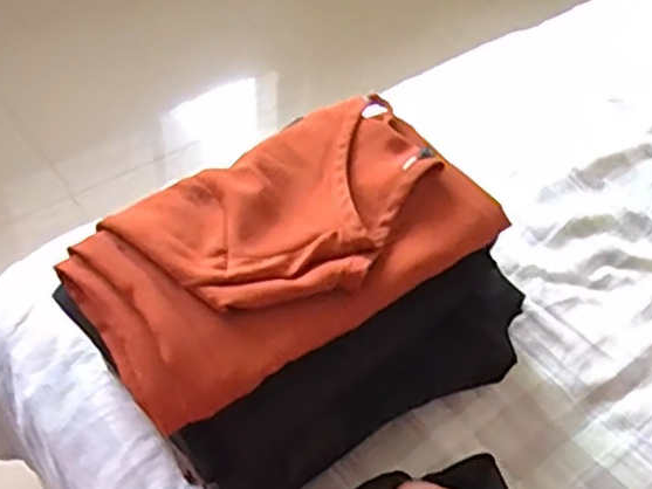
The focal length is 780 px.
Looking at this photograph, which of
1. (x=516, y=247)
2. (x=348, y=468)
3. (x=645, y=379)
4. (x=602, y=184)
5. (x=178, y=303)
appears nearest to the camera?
(x=178, y=303)

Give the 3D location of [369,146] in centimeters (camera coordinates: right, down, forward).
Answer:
(3.1, -7.1, 56.6)

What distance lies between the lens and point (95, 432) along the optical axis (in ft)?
1.910

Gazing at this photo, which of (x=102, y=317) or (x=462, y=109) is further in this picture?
(x=462, y=109)

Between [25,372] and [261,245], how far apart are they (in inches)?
10.56

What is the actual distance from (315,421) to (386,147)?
202mm

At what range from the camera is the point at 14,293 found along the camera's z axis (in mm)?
679

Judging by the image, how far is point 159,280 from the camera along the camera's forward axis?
48.7 centimetres

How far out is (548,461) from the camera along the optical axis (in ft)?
1.808

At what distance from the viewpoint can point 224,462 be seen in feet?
1.560

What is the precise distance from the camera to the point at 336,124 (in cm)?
58.5

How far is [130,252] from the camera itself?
49.6 cm

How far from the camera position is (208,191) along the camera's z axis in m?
0.532

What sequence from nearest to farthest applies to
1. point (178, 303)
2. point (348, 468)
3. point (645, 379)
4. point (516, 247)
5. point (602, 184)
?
point (178, 303)
point (348, 468)
point (645, 379)
point (516, 247)
point (602, 184)

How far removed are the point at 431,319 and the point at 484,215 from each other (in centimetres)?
8.1

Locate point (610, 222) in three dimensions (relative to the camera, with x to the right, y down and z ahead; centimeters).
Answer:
(26.6, -2.0, 72.2)

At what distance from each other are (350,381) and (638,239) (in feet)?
1.185

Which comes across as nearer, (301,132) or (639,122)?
(301,132)

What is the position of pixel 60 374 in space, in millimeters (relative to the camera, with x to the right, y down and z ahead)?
(-206, 101, 614)

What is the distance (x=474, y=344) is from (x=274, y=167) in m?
0.188

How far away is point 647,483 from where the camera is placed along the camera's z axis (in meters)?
0.540

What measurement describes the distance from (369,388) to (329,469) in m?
0.080

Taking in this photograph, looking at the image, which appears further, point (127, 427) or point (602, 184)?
point (602, 184)
